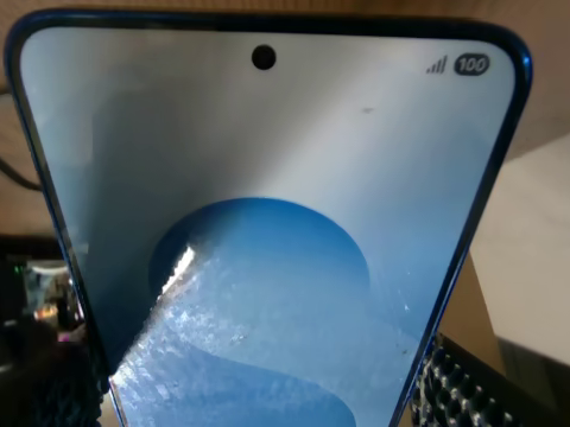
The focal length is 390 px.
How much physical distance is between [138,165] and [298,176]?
0.093 feet

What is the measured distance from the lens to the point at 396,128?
2.54 inches

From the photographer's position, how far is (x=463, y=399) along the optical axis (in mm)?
81

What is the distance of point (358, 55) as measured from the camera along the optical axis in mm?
58

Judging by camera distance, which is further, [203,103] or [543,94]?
[543,94]

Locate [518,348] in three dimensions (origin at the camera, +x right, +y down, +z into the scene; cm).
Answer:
(48.4, 28.0, 82.4)

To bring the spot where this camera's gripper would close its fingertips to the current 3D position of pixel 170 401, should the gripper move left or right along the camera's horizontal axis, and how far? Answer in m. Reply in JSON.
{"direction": "left", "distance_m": 0.023}

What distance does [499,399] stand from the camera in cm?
6.9

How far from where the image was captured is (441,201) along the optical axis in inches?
2.79

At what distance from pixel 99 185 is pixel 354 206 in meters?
0.047

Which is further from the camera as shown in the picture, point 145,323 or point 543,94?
point 543,94

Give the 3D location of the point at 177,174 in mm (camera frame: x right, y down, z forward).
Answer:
(-19, -7, 68)

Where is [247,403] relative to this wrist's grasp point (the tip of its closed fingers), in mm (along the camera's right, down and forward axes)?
(-3, 15, 3)

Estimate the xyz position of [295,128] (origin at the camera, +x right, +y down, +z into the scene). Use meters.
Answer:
(0.002, -0.014, 0.064)

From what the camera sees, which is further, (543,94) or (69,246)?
(543,94)

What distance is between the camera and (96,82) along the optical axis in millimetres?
58

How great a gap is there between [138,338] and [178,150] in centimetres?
4.7

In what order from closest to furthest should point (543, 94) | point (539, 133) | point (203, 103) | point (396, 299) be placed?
point (203, 103), point (396, 299), point (543, 94), point (539, 133)

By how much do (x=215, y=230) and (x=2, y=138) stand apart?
0.192m

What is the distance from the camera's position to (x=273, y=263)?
7.7 cm

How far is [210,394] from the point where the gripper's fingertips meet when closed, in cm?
1.7

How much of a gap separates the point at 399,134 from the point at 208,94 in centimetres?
3.2

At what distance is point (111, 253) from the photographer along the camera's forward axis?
7.5 cm

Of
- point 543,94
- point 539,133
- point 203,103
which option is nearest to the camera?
point 203,103

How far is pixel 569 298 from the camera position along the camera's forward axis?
62.8cm

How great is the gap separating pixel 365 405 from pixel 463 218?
0.054 meters

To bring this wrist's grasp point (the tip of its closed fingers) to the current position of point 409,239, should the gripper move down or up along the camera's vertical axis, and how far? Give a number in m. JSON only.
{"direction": "up", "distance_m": 0.029}
